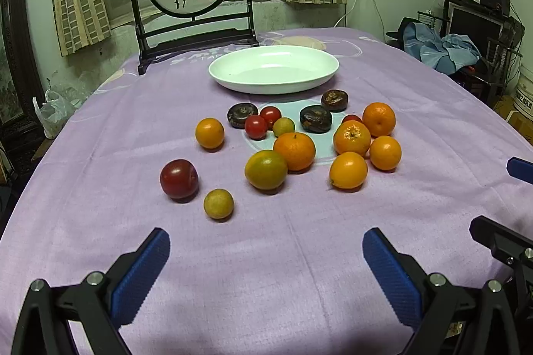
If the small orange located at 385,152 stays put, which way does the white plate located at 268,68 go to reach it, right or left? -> Right
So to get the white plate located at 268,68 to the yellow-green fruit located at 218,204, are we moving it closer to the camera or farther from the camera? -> Closer
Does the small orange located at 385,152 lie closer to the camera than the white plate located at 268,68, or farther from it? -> Closer
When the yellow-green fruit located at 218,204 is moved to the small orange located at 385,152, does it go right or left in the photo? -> Right
